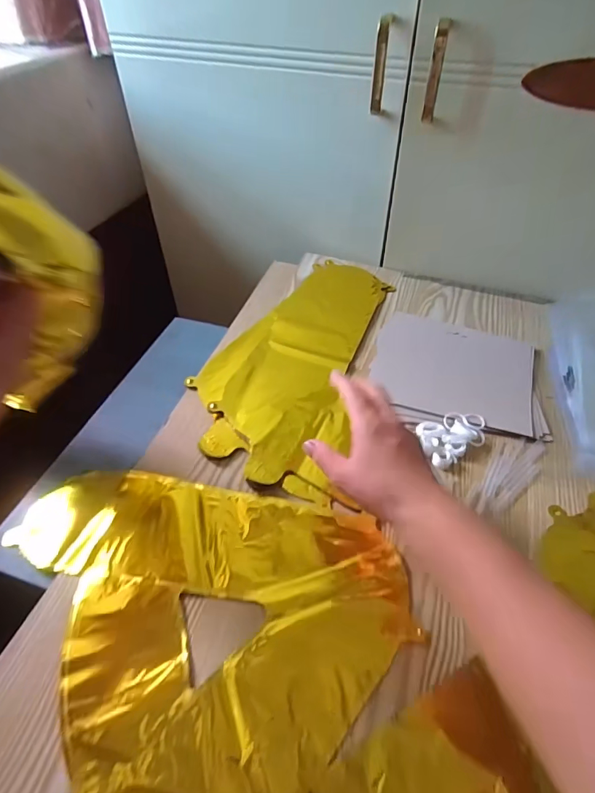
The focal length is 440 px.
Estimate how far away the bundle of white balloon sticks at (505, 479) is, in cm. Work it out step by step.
Edge pixels: (541, 441), (477, 513)
Real size ~ 10.1 cm
Size in the image = sqrt((541 - 477)**2 + (513 - 441)**2) = 96 px
Distance = focal length * real size / size in the image = 440 * 10.1 / 96 = 46.3 cm
